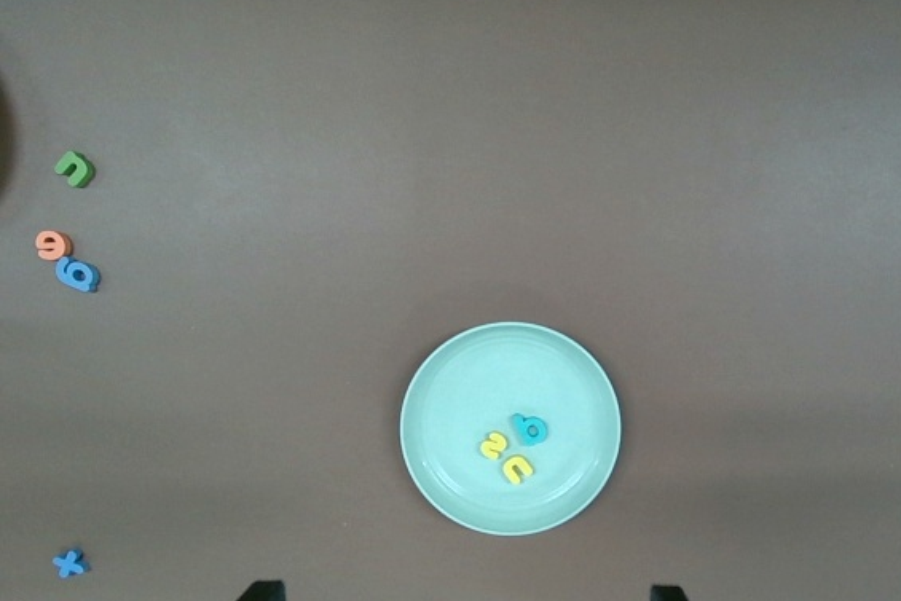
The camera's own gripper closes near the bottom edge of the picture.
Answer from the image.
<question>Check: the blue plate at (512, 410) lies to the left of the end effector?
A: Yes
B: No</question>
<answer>B</answer>
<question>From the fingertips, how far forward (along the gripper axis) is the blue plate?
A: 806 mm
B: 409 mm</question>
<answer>B</answer>
